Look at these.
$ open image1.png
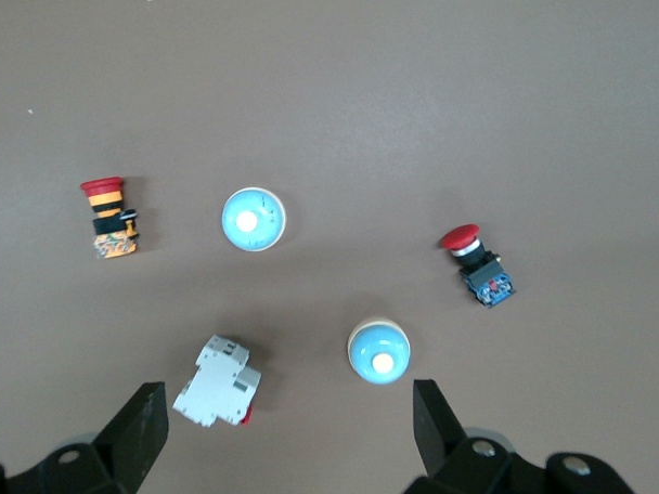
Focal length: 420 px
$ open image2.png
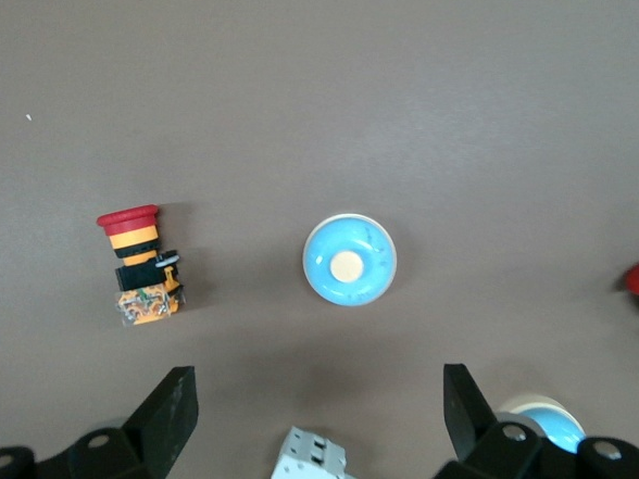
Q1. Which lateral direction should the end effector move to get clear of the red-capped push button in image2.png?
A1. right

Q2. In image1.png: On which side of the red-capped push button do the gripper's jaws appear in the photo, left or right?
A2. left

